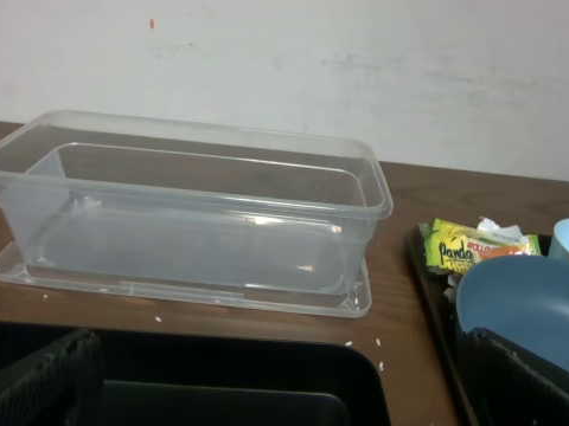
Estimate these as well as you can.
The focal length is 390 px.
Prompt: Depth-wise, the spot at pixel (439, 88) or the spot at pixel (147, 135): which comes first? Format: JSON
Response: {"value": "spot at pixel (147, 135)"}

Prompt: How far from the camera would you say the spot at pixel (274, 374) is, in mm? Roughly is fine. Format: JSON
Response: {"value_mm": 252}

Prompt: Any idea how far the spot at pixel (211, 215) is from the spot at pixel (403, 176), in mm? Roughly is fine. Format: JSON
Response: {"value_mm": 380}

Prompt: Looking at this photo, what's the depth of the spot at pixel (30, 324), in mm? Roughly is fine. Format: JSON
Response: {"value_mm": 235}

Prompt: Is the spot at pixel (122, 149) or is the spot at pixel (211, 215) the farther one from the camera? Format: JSON
Response: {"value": "spot at pixel (122, 149)"}

Prompt: Measure the spot at pixel (274, 374) to the spot at pixel (439, 88), straight line. I need it in mm. Roughly is fine. Format: JSON
Response: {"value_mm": 481}

